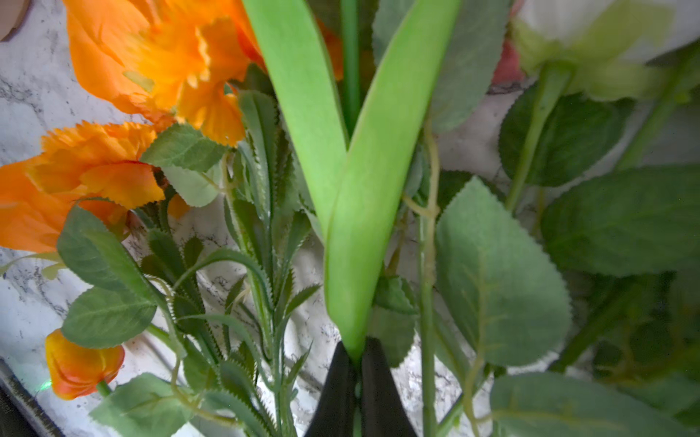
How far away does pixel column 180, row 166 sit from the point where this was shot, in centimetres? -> Approximately 11.5 cm
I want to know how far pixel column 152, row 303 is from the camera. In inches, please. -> Approximately 5.8 in
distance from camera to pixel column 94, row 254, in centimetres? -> Approximately 13.4 cm
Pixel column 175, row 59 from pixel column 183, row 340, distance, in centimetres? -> Approximately 12.6 cm
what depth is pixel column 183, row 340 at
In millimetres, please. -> Approximately 129 mm
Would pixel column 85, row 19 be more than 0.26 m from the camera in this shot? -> Nope
